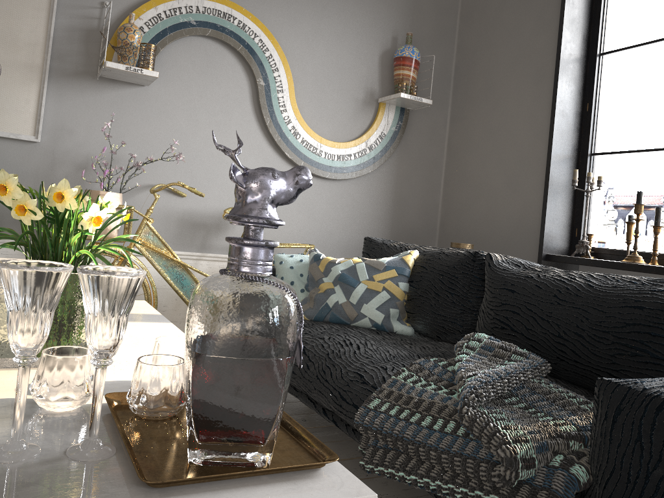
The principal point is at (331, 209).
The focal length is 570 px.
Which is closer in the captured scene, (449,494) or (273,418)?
(273,418)

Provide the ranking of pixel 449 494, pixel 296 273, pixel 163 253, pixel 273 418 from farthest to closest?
pixel 163 253
pixel 296 273
pixel 449 494
pixel 273 418

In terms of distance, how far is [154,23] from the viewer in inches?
123

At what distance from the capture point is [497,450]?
3.76 ft

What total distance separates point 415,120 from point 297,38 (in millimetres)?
1010

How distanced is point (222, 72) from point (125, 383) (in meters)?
2.61

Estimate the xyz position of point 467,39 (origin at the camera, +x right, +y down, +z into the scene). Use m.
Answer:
(0.96, -1.20, 4.06)

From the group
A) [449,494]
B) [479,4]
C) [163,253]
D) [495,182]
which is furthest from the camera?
[479,4]

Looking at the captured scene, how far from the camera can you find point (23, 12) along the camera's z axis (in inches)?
112

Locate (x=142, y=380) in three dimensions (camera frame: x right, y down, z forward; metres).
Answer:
(-0.27, 0.25, 0.82)

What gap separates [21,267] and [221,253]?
108 inches

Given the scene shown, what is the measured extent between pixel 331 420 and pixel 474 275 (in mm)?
821

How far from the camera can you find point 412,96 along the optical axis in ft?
12.0

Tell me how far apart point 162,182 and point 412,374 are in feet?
6.70

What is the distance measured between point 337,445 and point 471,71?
2766mm

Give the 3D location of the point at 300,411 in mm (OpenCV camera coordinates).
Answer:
(-138, 885, 2519)

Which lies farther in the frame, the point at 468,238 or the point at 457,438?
the point at 468,238

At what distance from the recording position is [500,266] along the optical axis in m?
2.11

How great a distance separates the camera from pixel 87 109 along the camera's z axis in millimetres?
3003

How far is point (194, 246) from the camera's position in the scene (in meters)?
3.28

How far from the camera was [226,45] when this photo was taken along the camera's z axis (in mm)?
3352

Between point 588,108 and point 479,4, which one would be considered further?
point 479,4

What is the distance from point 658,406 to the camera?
3.27ft
